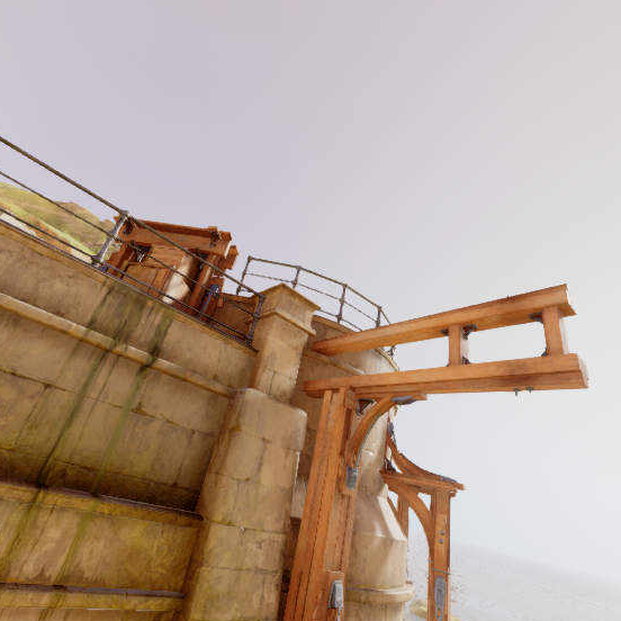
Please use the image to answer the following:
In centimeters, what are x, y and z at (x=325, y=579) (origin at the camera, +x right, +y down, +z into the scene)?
(16, 296, 411)

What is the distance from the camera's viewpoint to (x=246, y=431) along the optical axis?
444cm

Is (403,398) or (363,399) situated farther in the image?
(363,399)

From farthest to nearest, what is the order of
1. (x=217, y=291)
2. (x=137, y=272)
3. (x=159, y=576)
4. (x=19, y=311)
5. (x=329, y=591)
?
1. (x=217, y=291)
2. (x=137, y=272)
3. (x=329, y=591)
4. (x=159, y=576)
5. (x=19, y=311)

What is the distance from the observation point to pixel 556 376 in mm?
3452

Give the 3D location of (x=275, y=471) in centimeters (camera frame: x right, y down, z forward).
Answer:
(-45, 200, 456)

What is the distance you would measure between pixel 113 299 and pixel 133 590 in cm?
288

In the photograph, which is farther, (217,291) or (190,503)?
(217,291)

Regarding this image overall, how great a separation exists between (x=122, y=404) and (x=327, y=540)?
2.78m

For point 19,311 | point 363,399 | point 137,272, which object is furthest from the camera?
point 137,272

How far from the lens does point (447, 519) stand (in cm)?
594

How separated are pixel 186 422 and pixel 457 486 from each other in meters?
4.50

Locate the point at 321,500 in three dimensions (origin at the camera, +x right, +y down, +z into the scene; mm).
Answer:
(126, 2362, 4612)

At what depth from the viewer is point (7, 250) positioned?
345 cm

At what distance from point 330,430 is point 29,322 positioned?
12.2 ft

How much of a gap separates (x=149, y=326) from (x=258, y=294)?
1792 millimetres

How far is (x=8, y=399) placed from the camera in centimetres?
325

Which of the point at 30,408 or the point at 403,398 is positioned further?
the point at 403,398

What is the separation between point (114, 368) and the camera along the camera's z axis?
154 inches

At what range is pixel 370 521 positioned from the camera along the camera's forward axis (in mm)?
5543

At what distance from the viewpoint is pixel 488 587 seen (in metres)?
72.5

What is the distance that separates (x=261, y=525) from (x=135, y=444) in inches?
67.0

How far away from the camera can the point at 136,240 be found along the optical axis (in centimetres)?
642
